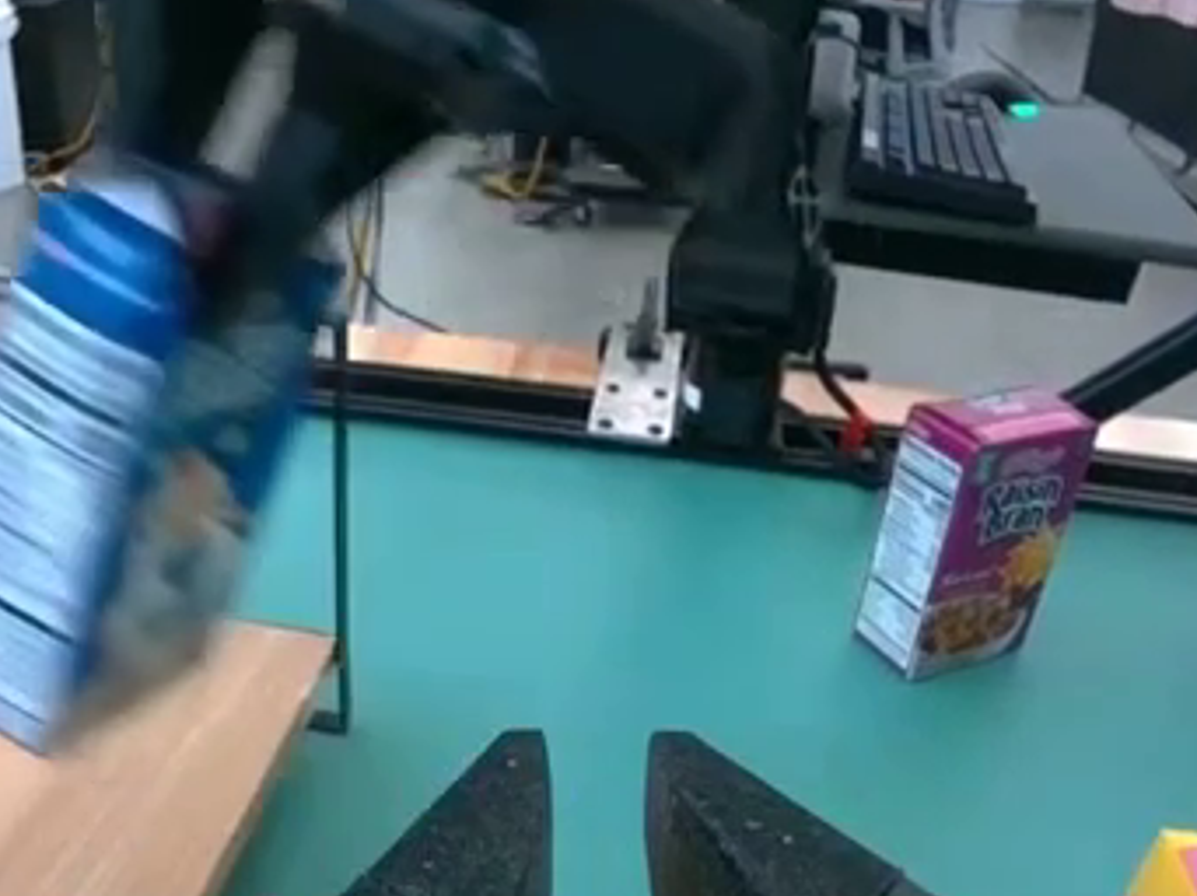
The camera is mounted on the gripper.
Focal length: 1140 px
Q: Does the pink Raisin Bran cereal box at pixel (x=995, y=449) measure more than 3.3 centimeters in width? Reply YES or NO.
A: YES
Q: which way must the pink Raisin Bran cereal box at pixel (x=995, y=449) travel sideways to end up centred in the photo?
A: Left
